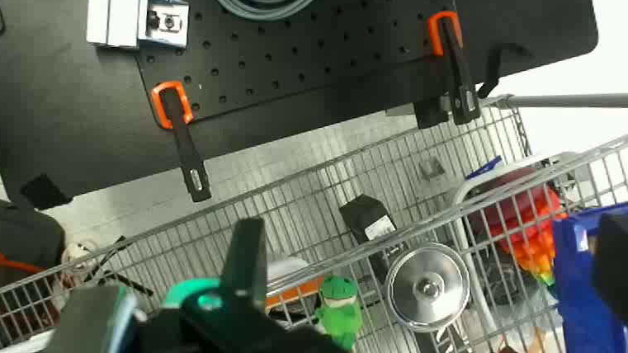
In this photo, of the point at 6,290 and the point at 377,0, the more distant one is the point at 6,290.
The distance of the point at 442,162 from the black table seen at 324,68 is about eighty-three centimetres.
The point at 35,196 has a depth from the camera of fifty-five centimetres.
Between the point at 442,162 and the black table seen at 324,68, the one lying at greater depth is the point at 442,162.
Between the point at 430,200 and the point at 60,59, the nearer to the camera turns out to be the point at 60,59.
The distance from the camera to the point at 514,131 comes out to one hundred thirty-nine centimetres.
